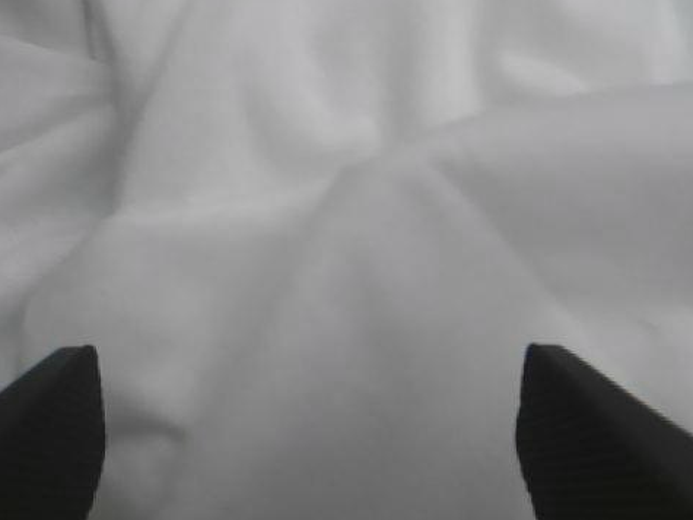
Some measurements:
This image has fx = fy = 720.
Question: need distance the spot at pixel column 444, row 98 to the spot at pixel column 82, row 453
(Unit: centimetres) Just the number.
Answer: 12.4

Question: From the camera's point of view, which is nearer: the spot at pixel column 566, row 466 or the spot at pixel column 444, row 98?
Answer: spot at pixel column 566, row 466

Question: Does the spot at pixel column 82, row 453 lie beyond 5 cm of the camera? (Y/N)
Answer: Y

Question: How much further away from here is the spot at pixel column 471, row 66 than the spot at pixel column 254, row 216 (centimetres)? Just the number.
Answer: 2.7

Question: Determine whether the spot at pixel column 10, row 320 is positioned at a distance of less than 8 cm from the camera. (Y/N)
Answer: N

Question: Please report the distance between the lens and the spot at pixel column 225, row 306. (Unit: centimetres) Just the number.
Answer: 16.3

